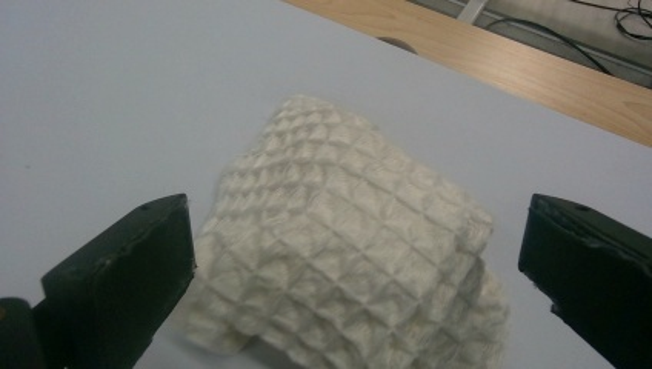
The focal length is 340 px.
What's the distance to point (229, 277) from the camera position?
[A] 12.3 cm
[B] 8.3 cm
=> [A] 12.3 cm
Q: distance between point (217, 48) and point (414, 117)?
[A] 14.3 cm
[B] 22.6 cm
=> [A] 14.3 cm
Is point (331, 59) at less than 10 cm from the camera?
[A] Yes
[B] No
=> [B] No
